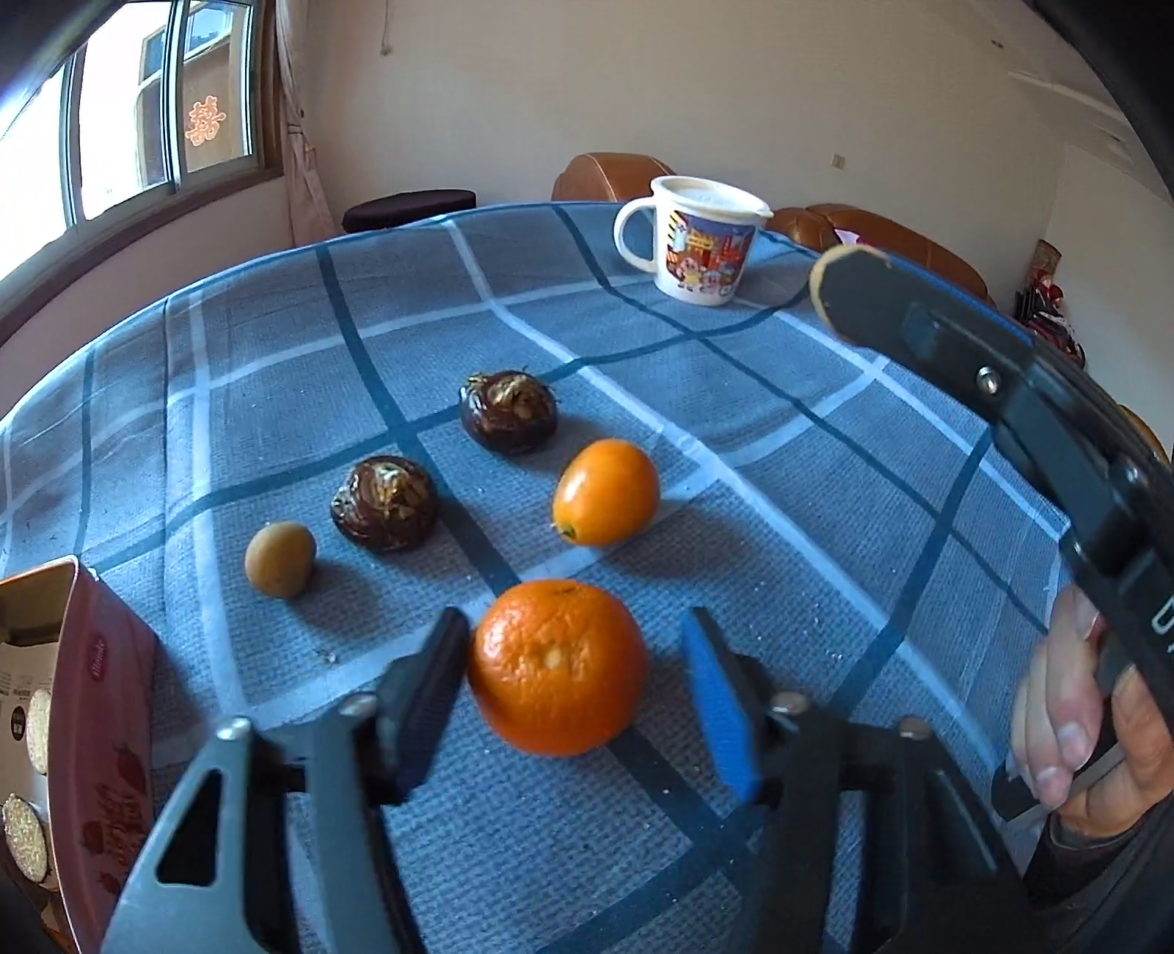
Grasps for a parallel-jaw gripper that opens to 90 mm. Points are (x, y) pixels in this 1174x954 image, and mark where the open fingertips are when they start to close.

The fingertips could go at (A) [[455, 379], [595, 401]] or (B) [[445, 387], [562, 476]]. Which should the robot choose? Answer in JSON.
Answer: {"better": "B", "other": "slips"}

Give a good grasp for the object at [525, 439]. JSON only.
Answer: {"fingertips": [[433, 409], [586, 434]]}

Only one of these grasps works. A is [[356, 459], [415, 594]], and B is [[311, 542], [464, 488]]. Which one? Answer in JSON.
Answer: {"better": "A", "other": "blocked"}

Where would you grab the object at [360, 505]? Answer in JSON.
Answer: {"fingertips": [[329, 497], [460, 523]]}

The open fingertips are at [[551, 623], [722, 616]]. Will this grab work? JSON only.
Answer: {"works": false, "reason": "misses"}

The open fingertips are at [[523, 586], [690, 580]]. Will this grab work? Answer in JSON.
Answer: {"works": false, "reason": "misses"}

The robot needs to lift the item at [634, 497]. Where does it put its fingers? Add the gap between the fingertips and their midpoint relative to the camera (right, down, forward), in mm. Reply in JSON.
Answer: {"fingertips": [[497, 499], [707, 533]], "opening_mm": 79, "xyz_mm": [11, 5, 163]}

